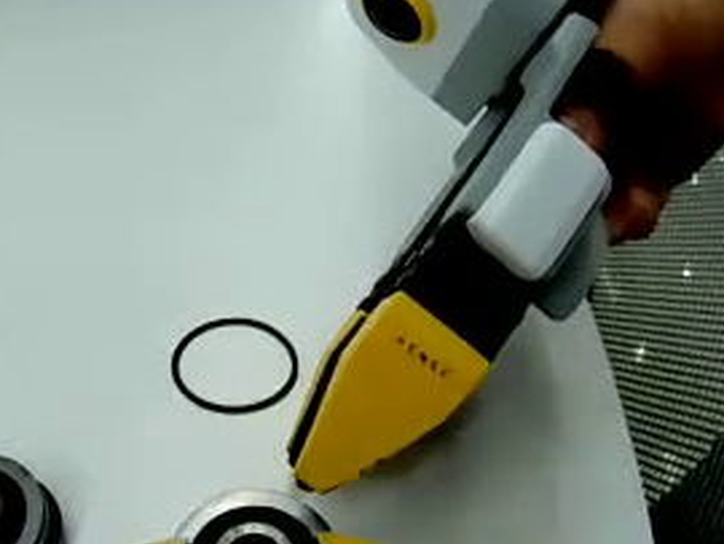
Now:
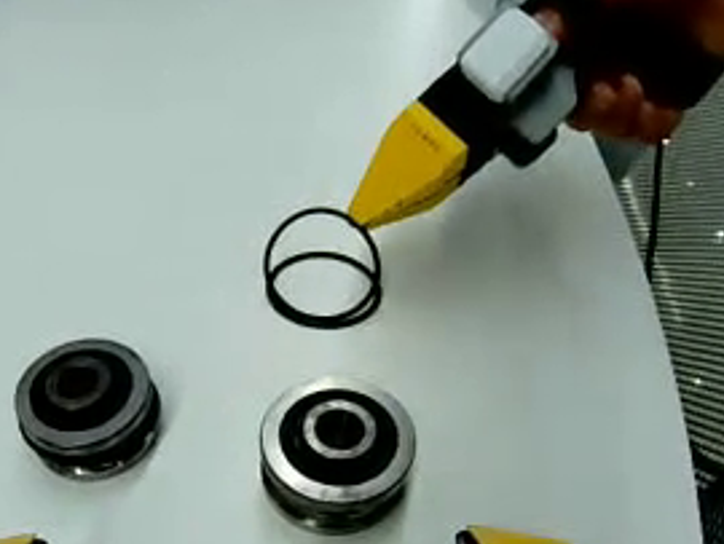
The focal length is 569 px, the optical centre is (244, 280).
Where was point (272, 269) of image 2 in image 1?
[177, 346]
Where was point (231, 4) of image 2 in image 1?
[140, 23]
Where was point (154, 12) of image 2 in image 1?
[59, 36]
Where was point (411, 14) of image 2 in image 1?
[327, 24]
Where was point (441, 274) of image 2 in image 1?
hidden
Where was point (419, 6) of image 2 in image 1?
[335, 14]
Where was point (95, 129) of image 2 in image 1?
out of view
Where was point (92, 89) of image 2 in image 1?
out of view
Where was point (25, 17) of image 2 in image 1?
out of view
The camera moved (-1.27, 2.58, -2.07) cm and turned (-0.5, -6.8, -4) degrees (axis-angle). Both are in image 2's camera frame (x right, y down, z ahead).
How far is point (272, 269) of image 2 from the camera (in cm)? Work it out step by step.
Same point in image 1: (177, 346)
Lens distortion: small
With the camera's turn undone = (177, 346) rotated by (0.5, 6.8, 4) degrees = (241, 338)
Parallax in y = 338 - 269 = 69 px
Pixels from centre = 338 - 280 = 58 px
Depth = (focal length * move down - pixels from centre * move ahead) / parallax = (569 * 2.58 - 58 * (-2.07)) / 69 = (1468.02 - (-120.06)) / 69 = 1588.08 / 69 = 23.0 cm
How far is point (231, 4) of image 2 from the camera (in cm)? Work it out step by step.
Same point in image 1: (140, 23)
Lens distortion: too large to triangulate
Estimated depth: about 62.6 cm
